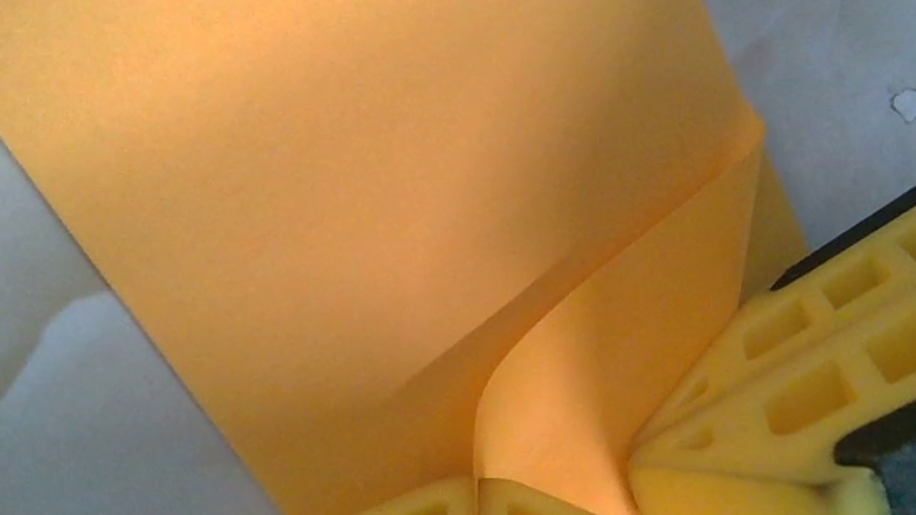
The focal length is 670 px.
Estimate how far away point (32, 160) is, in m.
0.07
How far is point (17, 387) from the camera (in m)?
0.07
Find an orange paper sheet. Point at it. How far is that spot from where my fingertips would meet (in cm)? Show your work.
Where the fingertips would meet: at (477, 513), depth ≈ 9.4 cm
Orange paper sheet: at (346, 110), depth ≈ 8.6 cm
Forward = object depth − fingertip depth = 8.6 − 9.4 = -0.8 cm
Right of the fingertips ≈ -1.7 cm
Down from the fingertips ≈ -5.5 cm
Distance = √(forward² + right² + down²) = √((-0.8)² + (-1.7)² + (-5.5)²) = 5.8 cm
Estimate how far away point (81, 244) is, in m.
0.07
